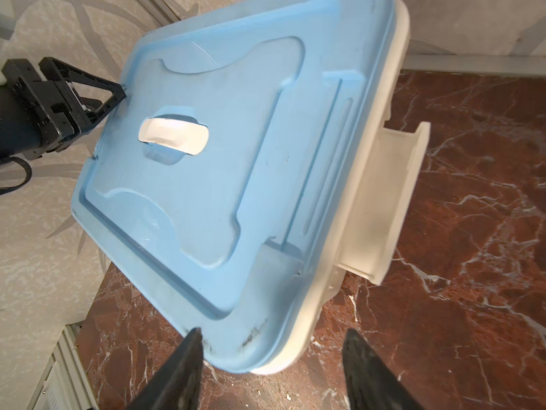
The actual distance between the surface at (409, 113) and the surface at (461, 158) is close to 7.8 centimetres.
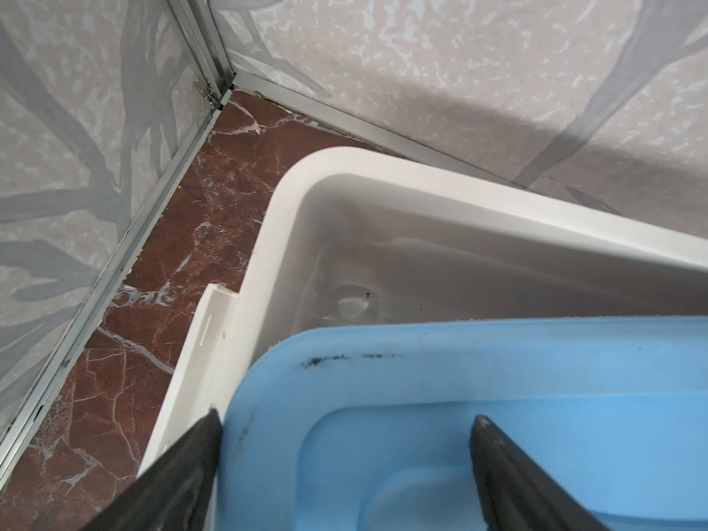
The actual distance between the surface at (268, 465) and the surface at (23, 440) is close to 34.8 centimetres.
